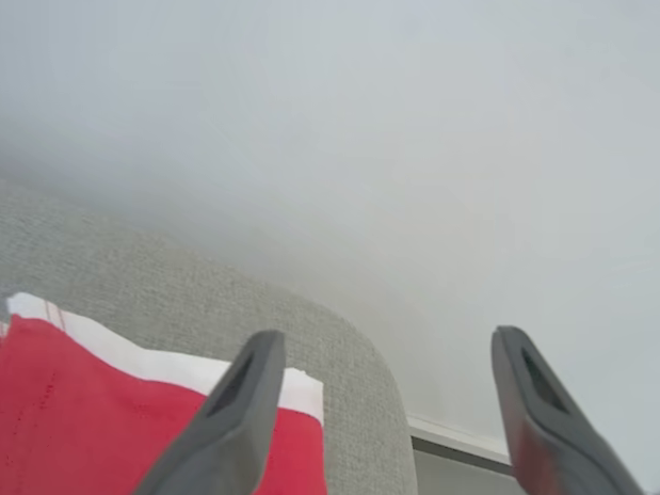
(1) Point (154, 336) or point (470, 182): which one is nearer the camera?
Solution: point (154, 336)
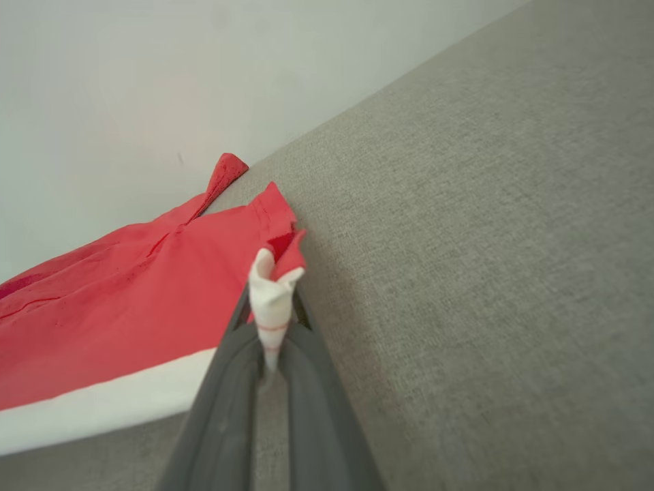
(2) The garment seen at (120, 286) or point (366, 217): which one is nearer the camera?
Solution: point (366, 217)
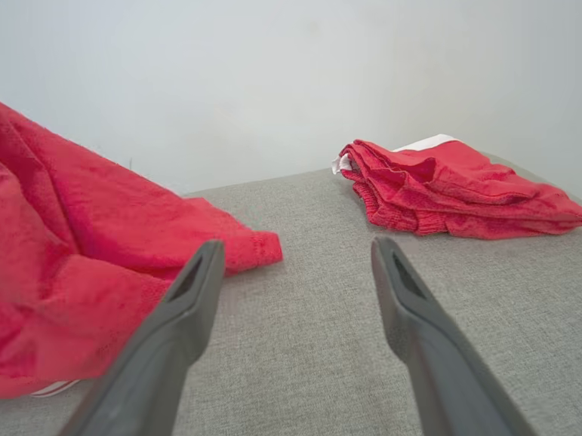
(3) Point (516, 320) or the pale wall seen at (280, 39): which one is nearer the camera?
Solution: point (516, 320)
